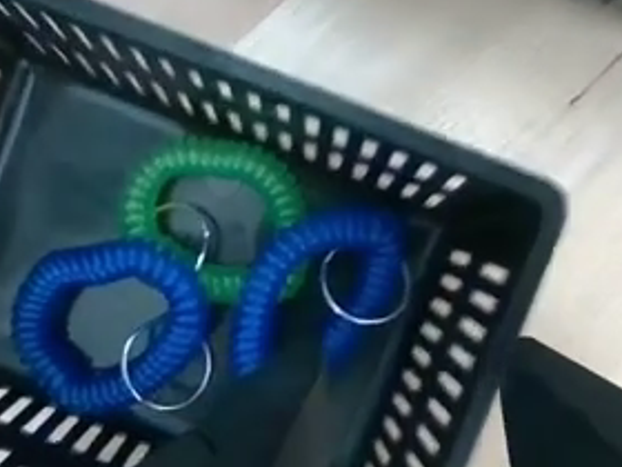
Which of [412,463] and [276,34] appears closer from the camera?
[412,463]

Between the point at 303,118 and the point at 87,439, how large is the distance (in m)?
0.103

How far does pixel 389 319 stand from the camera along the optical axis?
0.633 ft

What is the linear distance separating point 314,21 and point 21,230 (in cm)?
10.0

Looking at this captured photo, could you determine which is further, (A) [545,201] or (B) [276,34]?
(B) [276,34]

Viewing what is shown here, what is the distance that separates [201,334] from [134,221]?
0.035 meters

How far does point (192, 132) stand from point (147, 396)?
0.242 ft

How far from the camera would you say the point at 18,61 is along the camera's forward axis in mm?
198

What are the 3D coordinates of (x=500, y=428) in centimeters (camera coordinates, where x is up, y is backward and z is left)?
(-5.6, -20.2, -5.4)

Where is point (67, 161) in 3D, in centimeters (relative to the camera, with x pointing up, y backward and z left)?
(2.0, -20.3, 6.7)

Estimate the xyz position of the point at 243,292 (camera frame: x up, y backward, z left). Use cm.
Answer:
(-1.5, -18.6, 1.7)

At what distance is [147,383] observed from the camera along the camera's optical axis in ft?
0.623

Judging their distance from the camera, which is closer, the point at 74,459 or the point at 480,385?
the point at 480,385

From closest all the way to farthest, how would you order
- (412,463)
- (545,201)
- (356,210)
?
1. (545,201)
2. (412,463)
3. (356,210)

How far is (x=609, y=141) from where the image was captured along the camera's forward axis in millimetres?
198

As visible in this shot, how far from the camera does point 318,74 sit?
201mm

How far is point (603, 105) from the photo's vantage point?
0.198 meters

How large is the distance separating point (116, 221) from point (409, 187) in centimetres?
8.3

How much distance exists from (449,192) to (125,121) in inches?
3.67

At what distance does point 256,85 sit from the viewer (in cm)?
14.8

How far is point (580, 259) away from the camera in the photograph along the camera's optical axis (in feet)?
0.653

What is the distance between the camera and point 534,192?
145mm

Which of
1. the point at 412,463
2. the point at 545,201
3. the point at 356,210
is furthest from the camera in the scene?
the point at 356,210
